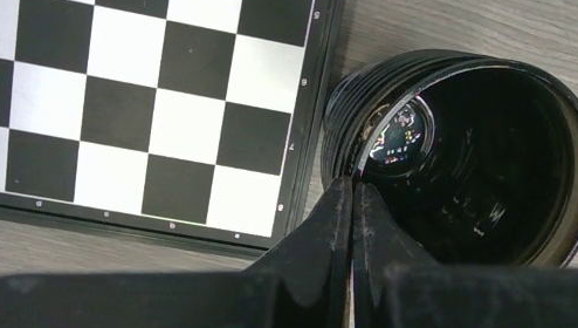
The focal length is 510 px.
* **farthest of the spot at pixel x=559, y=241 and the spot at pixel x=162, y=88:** The spot at pixel x=162, y=88.
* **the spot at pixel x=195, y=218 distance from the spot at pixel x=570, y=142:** 20 cm.
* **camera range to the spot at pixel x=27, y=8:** 26 cm.
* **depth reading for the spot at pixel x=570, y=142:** 16 cm.
